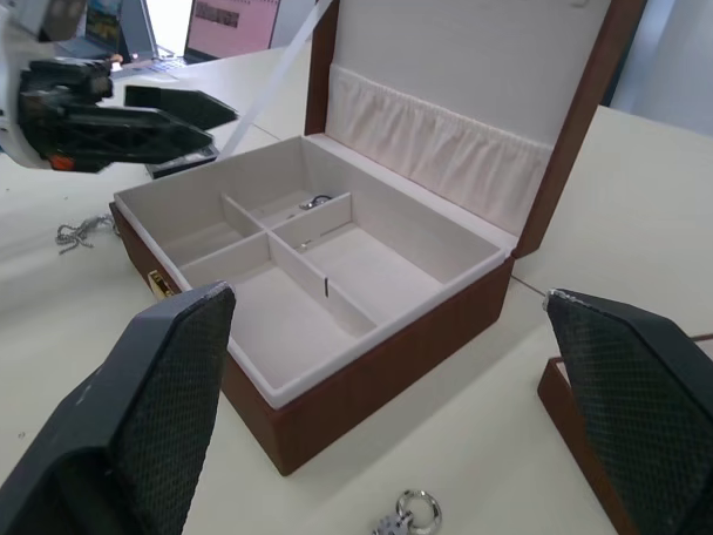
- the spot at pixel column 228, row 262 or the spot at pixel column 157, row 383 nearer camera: The spot at pixel column 157, row 383.
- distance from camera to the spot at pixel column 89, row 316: 30.7 cm.
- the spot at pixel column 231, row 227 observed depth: 37.5 cm.
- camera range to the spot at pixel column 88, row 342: 29.0 cm.
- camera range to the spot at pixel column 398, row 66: 33.0 cm.
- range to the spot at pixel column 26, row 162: 28.4 cm.
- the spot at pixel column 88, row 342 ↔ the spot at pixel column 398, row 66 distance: 28.2 cm.
